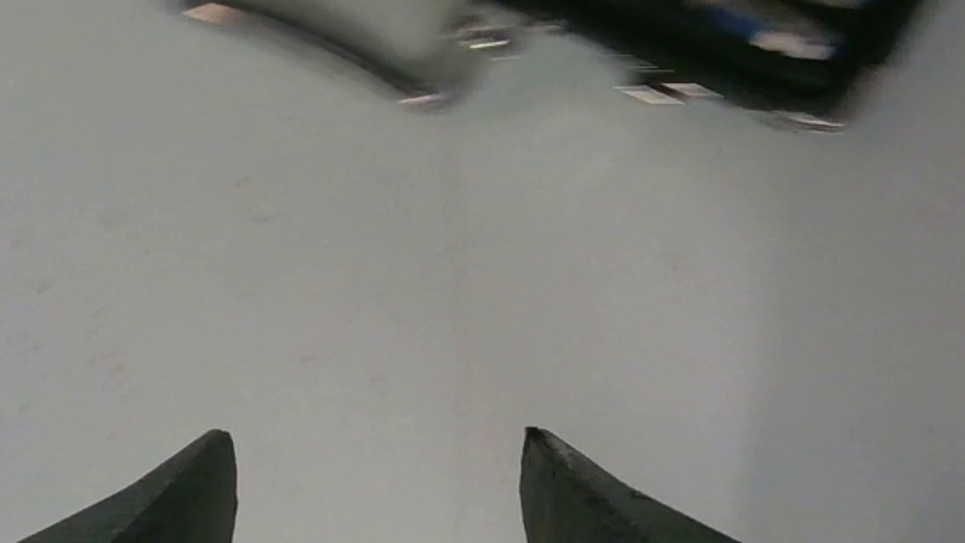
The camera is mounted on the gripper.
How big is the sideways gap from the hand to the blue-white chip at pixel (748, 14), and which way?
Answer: Estimate: 8.8 cm right.
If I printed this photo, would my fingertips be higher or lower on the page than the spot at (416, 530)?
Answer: The fingertips are higher in the photo.
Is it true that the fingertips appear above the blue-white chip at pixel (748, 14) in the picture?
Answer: No.
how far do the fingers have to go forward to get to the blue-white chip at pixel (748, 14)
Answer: 9.3 cm forward.
